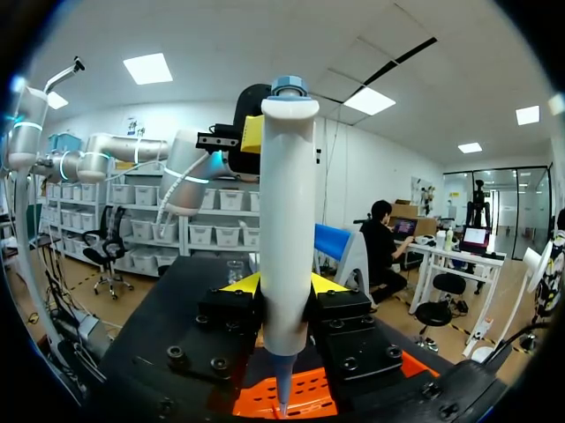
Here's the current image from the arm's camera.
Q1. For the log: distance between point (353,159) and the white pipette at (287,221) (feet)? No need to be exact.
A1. 11

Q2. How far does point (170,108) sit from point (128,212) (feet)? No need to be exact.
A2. 6

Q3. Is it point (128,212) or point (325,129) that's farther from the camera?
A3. point (325,129)

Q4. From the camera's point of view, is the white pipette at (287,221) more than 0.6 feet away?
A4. Nope.

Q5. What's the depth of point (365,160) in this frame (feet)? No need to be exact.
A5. 11

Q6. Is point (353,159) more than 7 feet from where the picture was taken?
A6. Yep.

